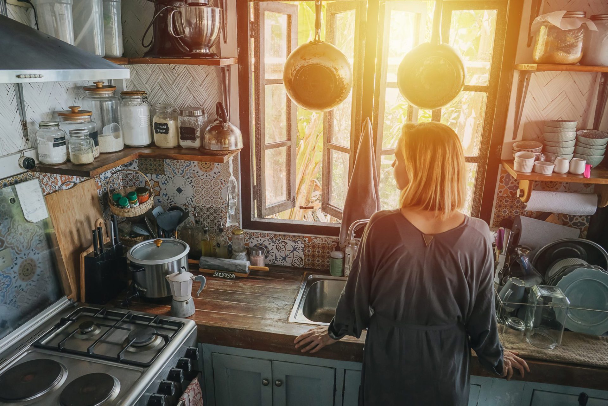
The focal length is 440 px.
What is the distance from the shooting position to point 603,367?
1575 mm

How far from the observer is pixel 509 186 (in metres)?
2.04

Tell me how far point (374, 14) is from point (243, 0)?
1.99ft

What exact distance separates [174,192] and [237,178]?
1.15ft

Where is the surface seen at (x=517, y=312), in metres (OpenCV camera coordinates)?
(0.86, 0.44, 1.75)

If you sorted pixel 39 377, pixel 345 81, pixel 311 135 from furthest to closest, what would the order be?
pixel 311 135, pixel 345 81, pixel 39 377

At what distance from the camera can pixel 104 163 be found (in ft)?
5.79

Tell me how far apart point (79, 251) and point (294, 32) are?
144 centimetres

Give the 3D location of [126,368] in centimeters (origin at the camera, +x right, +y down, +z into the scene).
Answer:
(-62, 58, 151)

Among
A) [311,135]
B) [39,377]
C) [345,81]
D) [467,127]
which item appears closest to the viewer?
[39,377]

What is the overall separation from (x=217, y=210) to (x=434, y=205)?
4.20 ft

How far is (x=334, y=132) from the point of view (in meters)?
2.41

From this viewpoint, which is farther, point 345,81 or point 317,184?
point 317,184

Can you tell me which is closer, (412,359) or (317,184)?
(412,359)

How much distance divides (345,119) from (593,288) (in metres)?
1.45

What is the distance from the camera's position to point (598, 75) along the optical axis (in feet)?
6.06

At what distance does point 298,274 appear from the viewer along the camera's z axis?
2236mm

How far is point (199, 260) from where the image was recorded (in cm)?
230

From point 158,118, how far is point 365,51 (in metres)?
1.00

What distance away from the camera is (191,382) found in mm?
1691

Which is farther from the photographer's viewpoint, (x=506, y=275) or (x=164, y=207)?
(x=164, y=207)

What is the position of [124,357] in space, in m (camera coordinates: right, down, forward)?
(-0.64, 0.55, 1.56)

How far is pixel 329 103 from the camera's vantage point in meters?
1.77
